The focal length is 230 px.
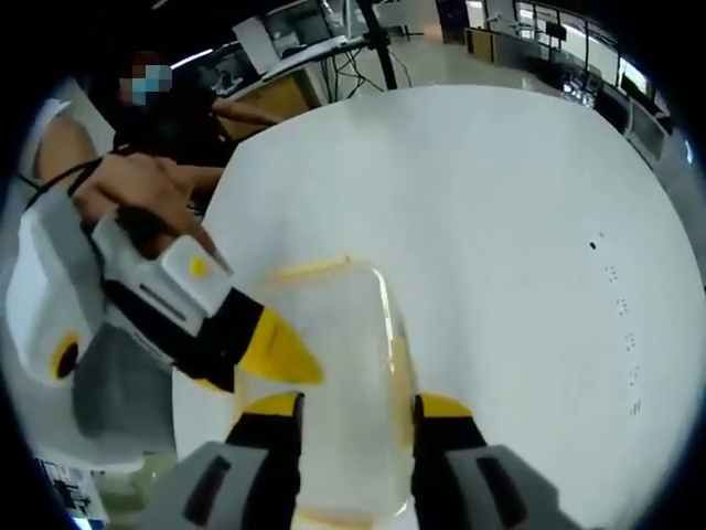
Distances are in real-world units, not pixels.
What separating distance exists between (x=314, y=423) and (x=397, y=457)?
8.0 centimetres

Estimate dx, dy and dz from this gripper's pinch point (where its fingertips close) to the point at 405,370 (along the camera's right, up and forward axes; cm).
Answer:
(3.2, -1.9, 5.5)

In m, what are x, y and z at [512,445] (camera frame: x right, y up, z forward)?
(0.136, -0.140, 0.128)

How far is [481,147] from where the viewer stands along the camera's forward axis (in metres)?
0.27

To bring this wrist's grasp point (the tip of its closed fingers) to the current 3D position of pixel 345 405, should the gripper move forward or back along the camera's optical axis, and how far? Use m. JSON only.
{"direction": "forward", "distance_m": 0.056}

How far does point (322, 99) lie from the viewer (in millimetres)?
1383

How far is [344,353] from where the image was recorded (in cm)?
20.2

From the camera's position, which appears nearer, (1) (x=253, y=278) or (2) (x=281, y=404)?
(2) (x=281, y=404)

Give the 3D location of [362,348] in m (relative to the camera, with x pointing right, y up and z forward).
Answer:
(0.007, -0.058, 0.200)

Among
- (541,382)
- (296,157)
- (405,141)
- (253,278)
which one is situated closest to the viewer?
(541,382)

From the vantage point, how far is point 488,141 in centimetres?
27.0

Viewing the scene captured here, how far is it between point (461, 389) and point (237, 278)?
0.28 m

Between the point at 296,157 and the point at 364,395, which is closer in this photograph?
the point at 364,395

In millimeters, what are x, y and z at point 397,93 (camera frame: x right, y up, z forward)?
(102, 442, 402)

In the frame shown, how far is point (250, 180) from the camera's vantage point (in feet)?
1.22

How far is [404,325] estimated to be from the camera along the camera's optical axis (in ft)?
0.66

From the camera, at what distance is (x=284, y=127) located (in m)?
0.45

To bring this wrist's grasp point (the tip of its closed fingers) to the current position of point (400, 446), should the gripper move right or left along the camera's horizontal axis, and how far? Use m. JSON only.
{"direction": "right", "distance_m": 0.028}

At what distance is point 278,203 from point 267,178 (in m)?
0.09

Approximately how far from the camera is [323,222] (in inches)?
10.76

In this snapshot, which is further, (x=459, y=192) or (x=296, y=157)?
(x=296, y=157)

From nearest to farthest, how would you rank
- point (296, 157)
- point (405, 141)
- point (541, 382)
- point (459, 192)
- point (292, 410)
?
point (292, 410) < point (541, 382) < point (459, 192) < point (405, 141) < point (296, 157)

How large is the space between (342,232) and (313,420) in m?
0.20

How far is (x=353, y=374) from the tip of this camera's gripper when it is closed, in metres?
0.07

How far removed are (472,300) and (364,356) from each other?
4.32 inches

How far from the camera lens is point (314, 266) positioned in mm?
249

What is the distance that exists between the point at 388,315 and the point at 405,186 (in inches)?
6.44
